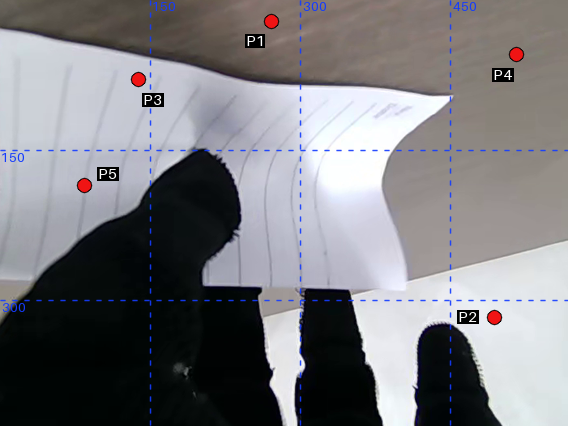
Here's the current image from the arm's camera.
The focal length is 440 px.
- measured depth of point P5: 11.4 centimeters
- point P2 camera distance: 36.9 centimeters
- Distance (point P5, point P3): 4.1 centimeters
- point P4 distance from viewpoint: 11.2 centimeters
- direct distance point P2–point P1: 35.5 centimeters
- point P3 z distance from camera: 8.7 centimeters
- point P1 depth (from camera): 8.2 centimeters
